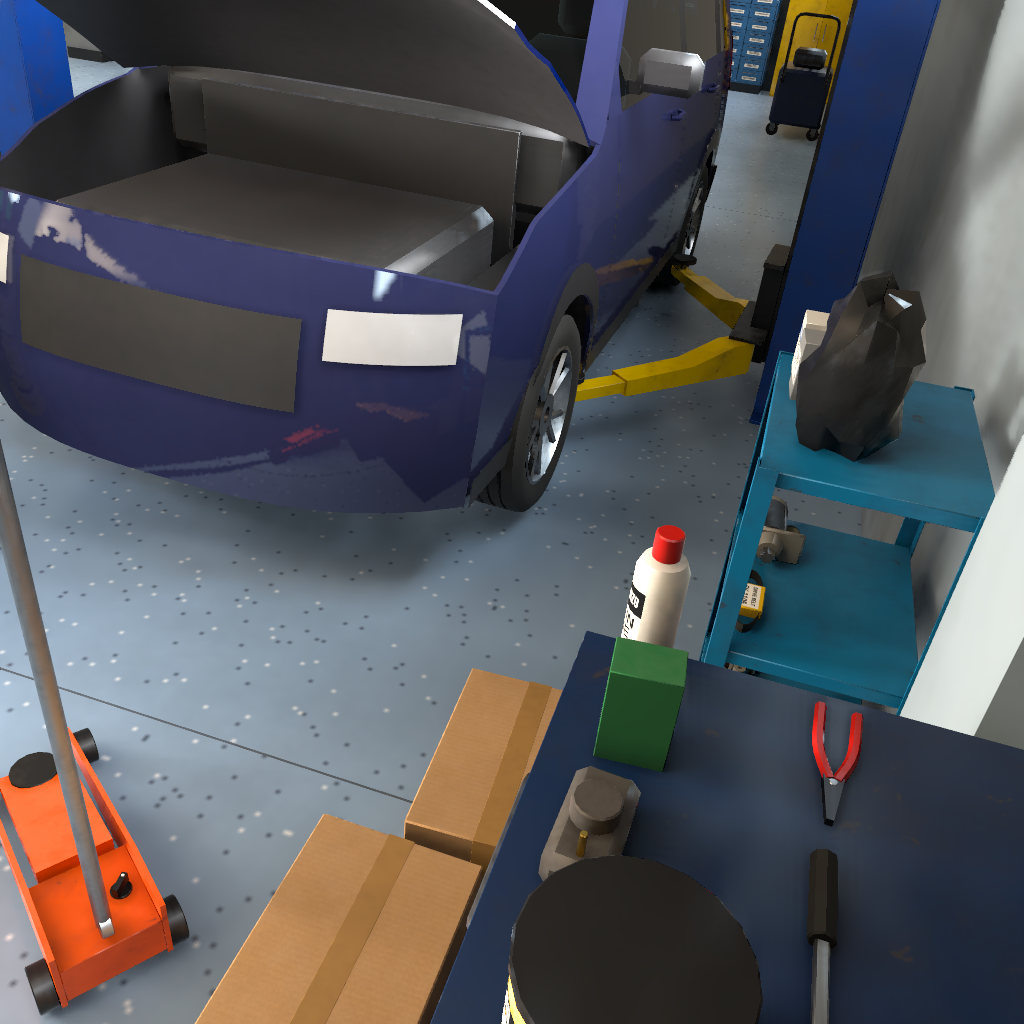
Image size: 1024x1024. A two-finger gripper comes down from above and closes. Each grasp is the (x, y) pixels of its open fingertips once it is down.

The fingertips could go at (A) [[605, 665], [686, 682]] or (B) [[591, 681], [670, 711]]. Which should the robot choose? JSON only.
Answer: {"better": "A", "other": "finger_hits_object"}

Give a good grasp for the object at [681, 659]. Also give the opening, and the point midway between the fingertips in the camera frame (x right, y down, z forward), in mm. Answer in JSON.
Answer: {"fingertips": [[602, 678], [684, 698]], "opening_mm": 90, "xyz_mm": [142, 191, 1022]}

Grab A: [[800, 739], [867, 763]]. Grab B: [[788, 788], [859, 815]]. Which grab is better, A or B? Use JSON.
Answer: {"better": "A", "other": "off_balance"}

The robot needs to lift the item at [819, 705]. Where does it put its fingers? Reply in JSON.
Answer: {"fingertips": [[794, 740], [870, 776]]}

